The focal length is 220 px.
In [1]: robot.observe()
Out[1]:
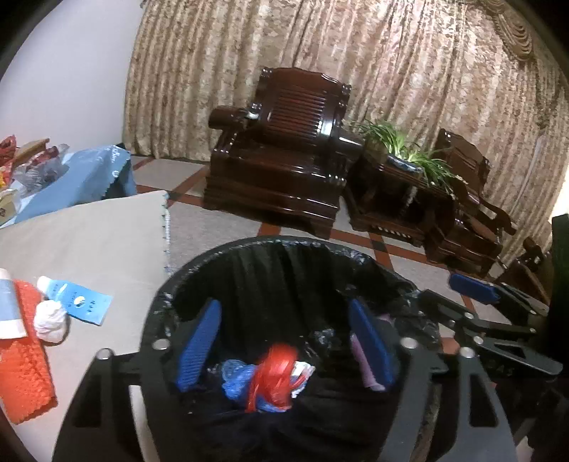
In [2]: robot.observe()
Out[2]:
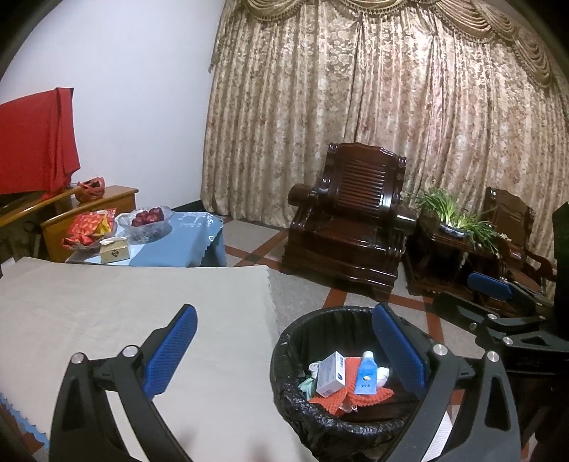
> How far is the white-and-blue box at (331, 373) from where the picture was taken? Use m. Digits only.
0.39
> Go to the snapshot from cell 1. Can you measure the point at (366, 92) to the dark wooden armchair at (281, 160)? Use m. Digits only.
1.02
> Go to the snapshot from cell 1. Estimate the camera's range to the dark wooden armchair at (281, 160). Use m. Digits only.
1.22
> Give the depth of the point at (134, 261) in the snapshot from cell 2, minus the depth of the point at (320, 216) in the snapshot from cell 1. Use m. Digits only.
-0.58
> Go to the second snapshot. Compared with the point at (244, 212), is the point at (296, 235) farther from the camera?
Nope
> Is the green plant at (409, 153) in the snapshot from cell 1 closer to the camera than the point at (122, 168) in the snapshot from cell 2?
Yep
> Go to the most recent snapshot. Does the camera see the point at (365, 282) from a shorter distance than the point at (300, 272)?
Yep
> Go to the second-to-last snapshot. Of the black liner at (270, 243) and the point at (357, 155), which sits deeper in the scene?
point at (357, 155)
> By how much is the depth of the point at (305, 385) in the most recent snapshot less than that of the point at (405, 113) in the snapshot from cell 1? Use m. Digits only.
0.98
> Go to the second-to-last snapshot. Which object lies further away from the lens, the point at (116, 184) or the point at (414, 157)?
point at (414, 157)
